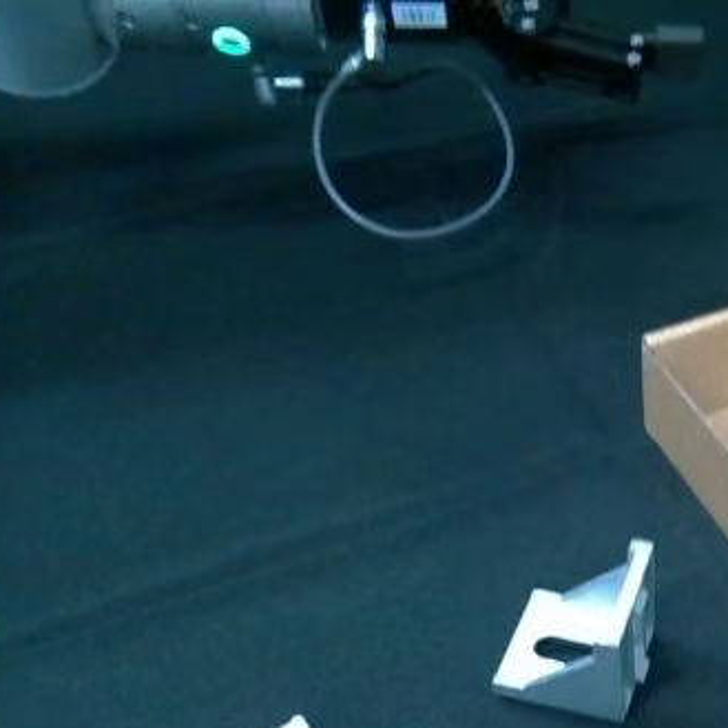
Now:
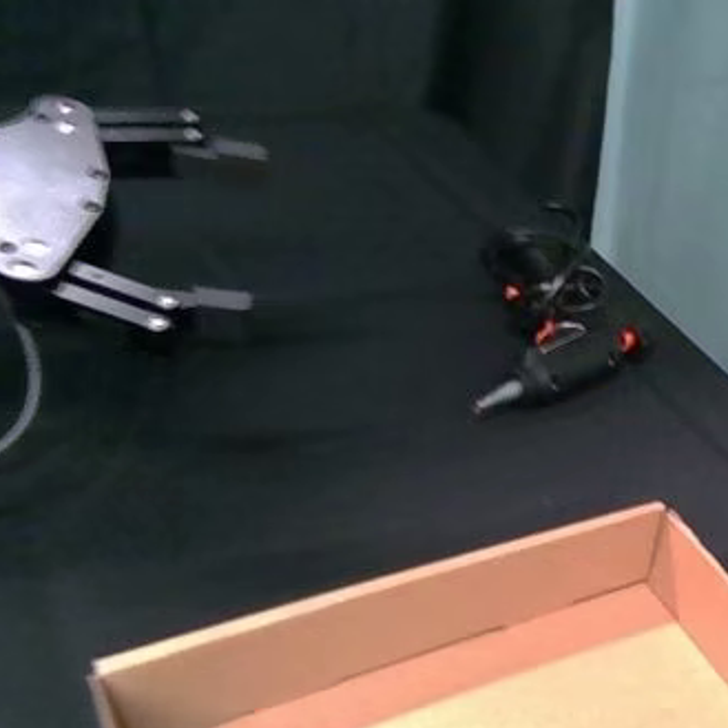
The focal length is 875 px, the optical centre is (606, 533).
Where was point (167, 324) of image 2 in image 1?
[640, 61]
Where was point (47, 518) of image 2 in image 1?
[518, 277]
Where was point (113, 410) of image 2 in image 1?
[536, 197]
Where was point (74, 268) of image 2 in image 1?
[559, 22]
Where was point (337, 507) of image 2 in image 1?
out of view
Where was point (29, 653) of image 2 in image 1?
[546, 368]
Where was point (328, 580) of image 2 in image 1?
out of view
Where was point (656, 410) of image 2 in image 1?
out of view
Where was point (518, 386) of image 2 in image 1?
out of view
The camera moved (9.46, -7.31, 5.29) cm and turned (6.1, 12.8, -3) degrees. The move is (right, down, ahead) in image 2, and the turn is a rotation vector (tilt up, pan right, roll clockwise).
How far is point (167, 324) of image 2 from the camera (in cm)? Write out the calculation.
In image 1: (640, 61)
Lens distortion: small
With the camera's turn undone = (640, 61) rotated by (-6.1, -12.8, 3) degrees = (467, 167)
Parallax in x = 467 - 167 = 300 px
Pixels from centre = 467 - 606 = -139 px
Depth = (focal length × move right - pixels from centre × move ahead) / parallax = (875 × 9.46 - (-139) × 5.29) / 300 = (8277.5 - (-735.31)) / 300 = 9012.81 / 300 = 30.0 cm
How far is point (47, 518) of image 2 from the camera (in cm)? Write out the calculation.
In image 1: (518, 277)
Lens distortion: small
With the camera's turn undone = (518, 277) rotated by (-6.1, -12.8, 3) degrees = (329, 357)
Parallax in x = 329 - 47 = 282 px
Pixels from centre = 329 - 606 = -277 px
Depth = (focal length × move right - pixels from centre × move ahead) / parallax = (875 × 9.46 - (-277) × 5.29) / 282 = (8277.5 - (-1465.33)) / 282 = 9742.83 / 282 = 34.5 cm
